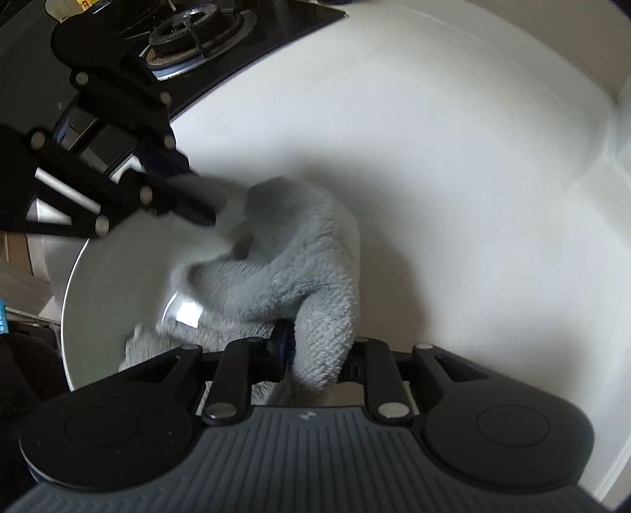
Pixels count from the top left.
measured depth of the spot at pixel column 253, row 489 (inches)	1.5
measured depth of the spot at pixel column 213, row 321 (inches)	6.1
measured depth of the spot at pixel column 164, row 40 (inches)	11.2
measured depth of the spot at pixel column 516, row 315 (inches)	6.7
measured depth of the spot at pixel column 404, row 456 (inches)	1.7
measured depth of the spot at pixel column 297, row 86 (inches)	10.6
